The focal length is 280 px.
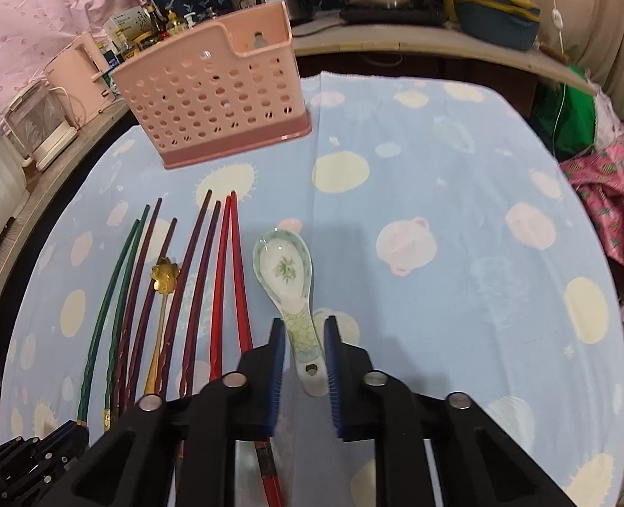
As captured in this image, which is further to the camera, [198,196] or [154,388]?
[198,196]

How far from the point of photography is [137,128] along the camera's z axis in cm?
41.2

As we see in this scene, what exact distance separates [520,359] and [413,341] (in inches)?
2.85

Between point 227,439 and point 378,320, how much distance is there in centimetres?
11.7

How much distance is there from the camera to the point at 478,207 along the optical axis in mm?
188

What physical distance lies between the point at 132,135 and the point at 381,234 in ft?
1.54

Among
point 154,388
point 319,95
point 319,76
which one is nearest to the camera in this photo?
point 154,388

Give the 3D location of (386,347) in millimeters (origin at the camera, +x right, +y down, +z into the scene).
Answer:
(42, 53, 145)

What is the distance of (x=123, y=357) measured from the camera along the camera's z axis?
164mm

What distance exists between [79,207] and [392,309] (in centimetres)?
42.8

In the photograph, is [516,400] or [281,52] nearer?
[516,400]

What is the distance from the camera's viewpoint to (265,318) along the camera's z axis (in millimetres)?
168

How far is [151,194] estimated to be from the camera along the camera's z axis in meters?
0.27

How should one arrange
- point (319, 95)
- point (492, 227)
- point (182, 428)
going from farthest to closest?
point (319, 95)
point (492, 227)
point (182, 428)

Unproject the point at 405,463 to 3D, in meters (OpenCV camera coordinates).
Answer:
(0.021, 0.047, 0.047)

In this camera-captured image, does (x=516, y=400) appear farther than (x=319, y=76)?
No

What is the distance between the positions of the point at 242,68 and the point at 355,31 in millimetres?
472

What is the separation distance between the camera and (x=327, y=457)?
0.12 meters

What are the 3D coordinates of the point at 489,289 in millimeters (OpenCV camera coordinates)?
(114, 23, 151)

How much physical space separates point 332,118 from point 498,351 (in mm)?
277

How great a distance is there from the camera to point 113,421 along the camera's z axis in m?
0.14

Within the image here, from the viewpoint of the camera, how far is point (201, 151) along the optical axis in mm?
280

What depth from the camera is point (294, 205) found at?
0.719 feet
